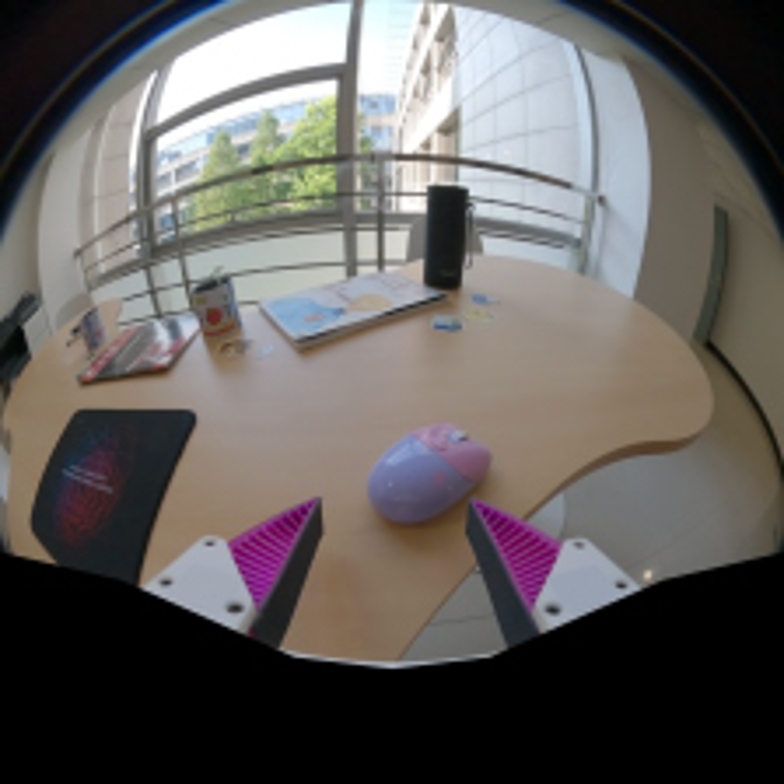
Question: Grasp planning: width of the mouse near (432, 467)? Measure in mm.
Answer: 58

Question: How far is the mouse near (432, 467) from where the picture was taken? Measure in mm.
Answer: 202

